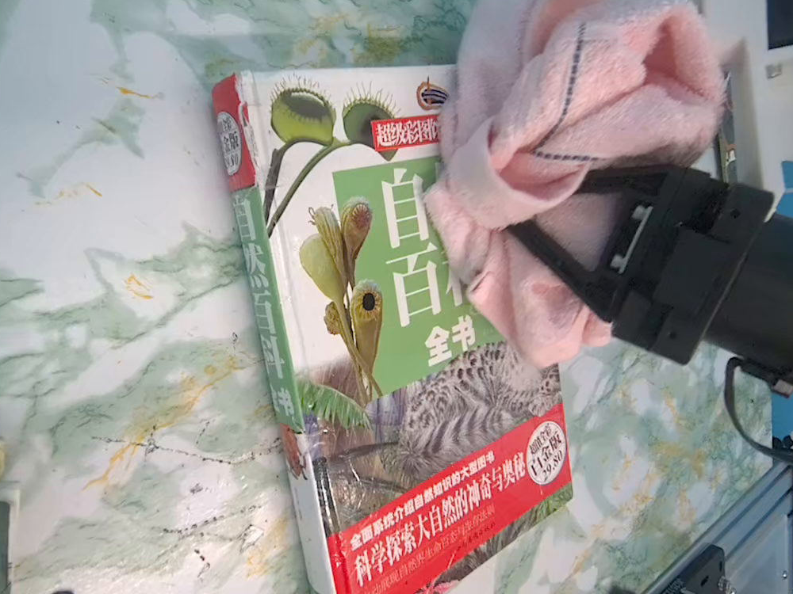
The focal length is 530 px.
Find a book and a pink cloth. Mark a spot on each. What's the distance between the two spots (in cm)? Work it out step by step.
Book: at (419, 417), depth ≈ 27.1 cm
Pink cloth: at (588, 84), depth ≈ 21.5 cm
Offset in the image plane ≈ 14.7 cm
Depth offset = 27.1 - 21.5 = 5.6 cm
Total distance = √(offset in the image plane² + depth offset²) = √(14.7² + 5.6²) = 15.7 cm
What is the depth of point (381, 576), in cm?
26.0
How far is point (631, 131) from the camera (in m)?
0.218
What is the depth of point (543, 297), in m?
0.273
